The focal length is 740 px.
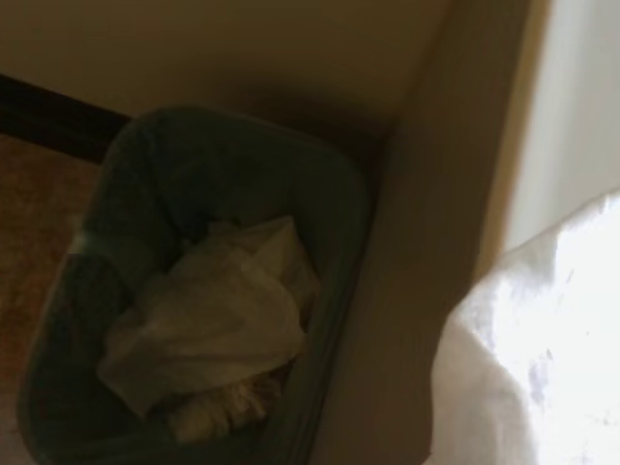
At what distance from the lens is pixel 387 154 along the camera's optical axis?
789 mm

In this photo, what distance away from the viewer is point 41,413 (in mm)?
685

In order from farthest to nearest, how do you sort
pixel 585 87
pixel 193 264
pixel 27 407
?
pixel 193 264 > pixel 27 407 > pixel 585 87

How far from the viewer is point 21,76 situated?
1039 millimetres

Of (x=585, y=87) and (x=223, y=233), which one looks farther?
(x=223, y=233)

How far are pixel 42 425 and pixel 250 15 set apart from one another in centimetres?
42.4

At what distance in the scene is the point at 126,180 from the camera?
77.5 cm

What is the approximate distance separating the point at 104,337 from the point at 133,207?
0.147 m

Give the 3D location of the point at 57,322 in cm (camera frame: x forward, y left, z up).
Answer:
(70.7, 23.6, -8.4)

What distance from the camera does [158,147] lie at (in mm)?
780

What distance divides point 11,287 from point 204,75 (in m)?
0.459

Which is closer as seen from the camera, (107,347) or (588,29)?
(588,29)

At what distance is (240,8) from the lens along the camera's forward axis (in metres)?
0.708

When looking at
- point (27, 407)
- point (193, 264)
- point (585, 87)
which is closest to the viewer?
point (585, 87)

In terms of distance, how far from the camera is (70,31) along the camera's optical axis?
872 millimetres

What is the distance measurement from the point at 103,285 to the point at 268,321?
0.193 metres

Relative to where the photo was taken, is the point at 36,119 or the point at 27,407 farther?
the point at 36,119

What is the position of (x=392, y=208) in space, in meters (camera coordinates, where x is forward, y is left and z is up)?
(0.608, -0.067, 0.020)

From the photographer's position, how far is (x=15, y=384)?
1.047 metres

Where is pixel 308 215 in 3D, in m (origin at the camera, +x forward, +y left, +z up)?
(0.867, 0.001, 0.020)

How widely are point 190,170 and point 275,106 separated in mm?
129

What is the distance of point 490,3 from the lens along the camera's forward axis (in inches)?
16.38

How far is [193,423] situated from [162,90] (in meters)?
0.409
